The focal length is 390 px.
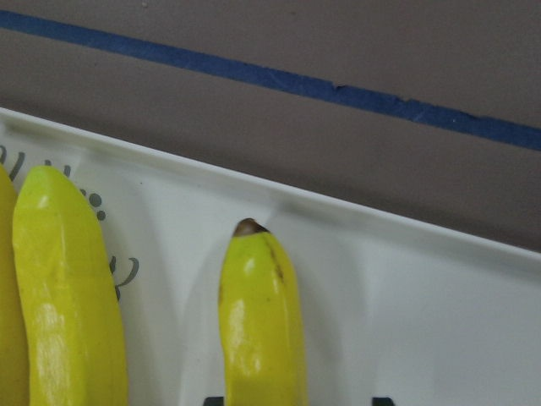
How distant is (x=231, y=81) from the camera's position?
0.649 feet

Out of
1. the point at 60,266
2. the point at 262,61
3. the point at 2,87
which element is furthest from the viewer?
the point at 2,87

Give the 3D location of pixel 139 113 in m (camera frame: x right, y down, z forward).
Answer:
(-0.069, -0.048, 0.205)

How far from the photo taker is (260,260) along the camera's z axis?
0.501 feet

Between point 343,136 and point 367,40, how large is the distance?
0.05 m

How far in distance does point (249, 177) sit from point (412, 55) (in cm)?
9.6

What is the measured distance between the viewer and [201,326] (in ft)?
0.63

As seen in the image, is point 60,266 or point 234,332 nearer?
point 234,332

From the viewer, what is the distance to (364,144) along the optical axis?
186mm

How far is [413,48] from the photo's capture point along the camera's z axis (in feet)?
0.61

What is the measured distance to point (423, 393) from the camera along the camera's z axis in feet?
0.57

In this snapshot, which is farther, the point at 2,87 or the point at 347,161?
the point at 2,87

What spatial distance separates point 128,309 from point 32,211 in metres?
0.07

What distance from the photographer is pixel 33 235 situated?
0.17 meters

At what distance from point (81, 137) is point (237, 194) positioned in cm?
8.5

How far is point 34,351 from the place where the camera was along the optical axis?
169mm

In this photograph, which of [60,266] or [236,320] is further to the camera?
[60,266]

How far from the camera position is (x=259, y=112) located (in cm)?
19.5

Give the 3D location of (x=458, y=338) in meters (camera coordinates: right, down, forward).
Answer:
(0.083, 0.059, 0.173)

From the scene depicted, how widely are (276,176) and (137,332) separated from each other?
105 mm

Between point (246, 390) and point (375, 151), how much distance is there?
118 mm

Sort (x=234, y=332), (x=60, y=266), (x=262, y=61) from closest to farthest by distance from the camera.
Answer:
1. (x=234, y=332)
2. (x=60, y=266)
3. (x=262, y=61)

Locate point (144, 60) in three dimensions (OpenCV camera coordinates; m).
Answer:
(-0.066, -0.076, 0.206)
